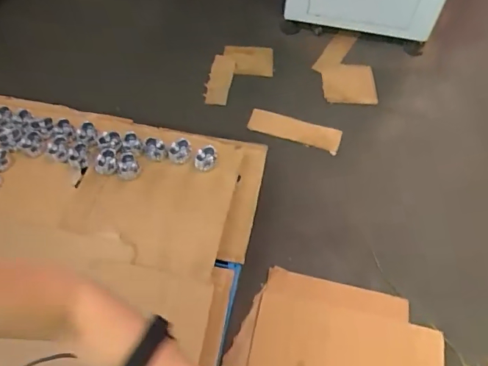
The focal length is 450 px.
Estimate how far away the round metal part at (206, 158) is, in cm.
145.2
